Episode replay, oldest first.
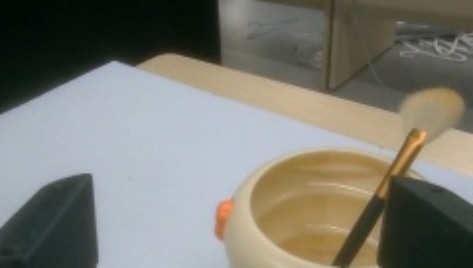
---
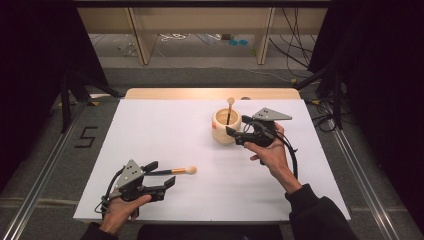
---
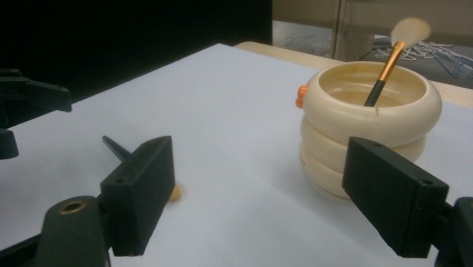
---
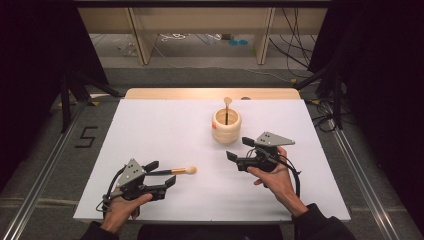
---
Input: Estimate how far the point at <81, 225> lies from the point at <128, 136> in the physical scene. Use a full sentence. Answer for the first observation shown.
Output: In the real scene, the point at <128, 136> and the point at <81, 225> are separated by 366 mm, point to point.
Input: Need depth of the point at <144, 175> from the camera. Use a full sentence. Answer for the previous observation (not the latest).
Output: The point at <144, 175> lies at roughly 72 mm from the camera.
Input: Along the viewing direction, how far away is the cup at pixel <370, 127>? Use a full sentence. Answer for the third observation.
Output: Looking through the camera, the cup at pixel <370, 127> is about 168 mm away.
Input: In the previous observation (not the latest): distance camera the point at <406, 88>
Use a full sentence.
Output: The point at <406, 88> has a depth from the camera of 210 mm.
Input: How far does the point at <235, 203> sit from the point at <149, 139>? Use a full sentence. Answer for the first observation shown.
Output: The point at <149, 139> and the point at <235, 203> are 253 mm apart.
